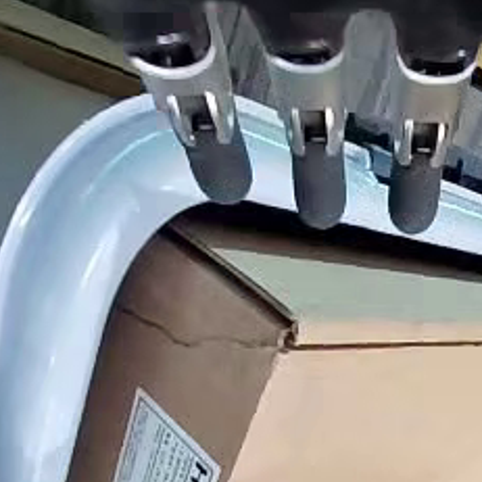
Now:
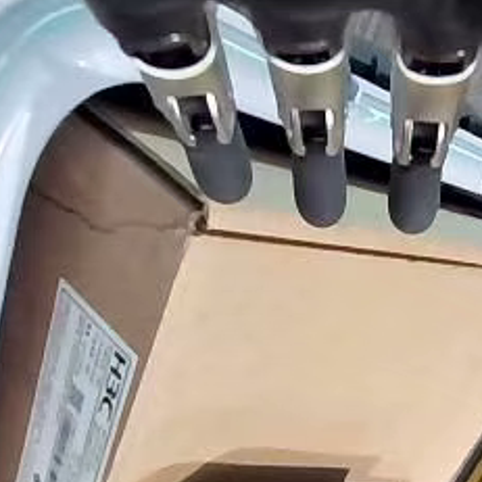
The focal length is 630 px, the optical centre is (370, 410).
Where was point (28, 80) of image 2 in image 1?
[114, 204]
